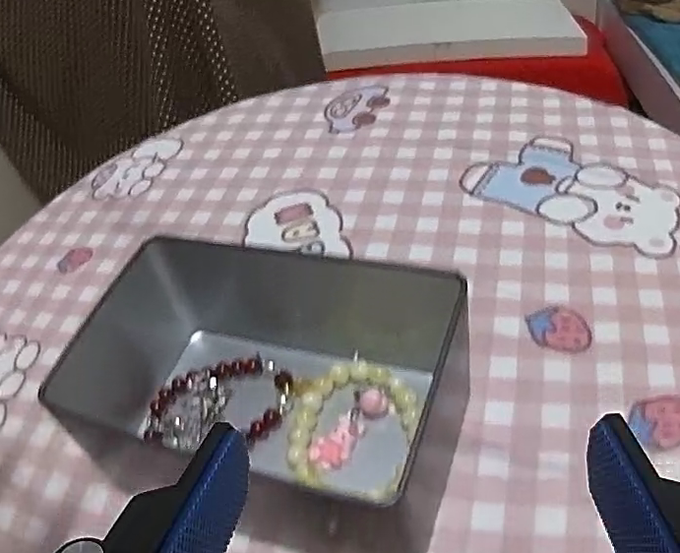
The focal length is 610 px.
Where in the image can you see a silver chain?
[187,413]

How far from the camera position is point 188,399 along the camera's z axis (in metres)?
0.280

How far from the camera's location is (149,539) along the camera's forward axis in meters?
0.083

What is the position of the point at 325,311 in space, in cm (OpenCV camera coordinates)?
(-0.6, 1.5, 26.0)

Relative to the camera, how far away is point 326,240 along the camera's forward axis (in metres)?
0.351

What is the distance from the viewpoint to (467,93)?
449 millimetres

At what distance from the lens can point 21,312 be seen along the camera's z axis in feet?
1.160

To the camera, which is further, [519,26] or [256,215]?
[519,26]

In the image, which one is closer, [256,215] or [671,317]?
[671,317]

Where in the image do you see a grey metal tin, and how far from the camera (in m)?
[108, 335], 0.246 m

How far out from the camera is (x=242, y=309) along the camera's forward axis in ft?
0.917

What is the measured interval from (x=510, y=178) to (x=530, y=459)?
192 millimetres

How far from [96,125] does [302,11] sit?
0.480m

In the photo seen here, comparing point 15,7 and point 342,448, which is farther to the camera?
point 15,7

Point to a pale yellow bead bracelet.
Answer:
[315, 408]

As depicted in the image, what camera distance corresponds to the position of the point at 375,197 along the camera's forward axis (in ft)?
1.216

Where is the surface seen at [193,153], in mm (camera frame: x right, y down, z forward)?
(-113, -93, 450)

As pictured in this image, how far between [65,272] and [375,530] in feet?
0.946

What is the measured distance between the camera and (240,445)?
0.116m

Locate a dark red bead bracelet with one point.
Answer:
[216, 374]

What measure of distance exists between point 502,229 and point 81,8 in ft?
2.547

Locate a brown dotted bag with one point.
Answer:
(128, 15)
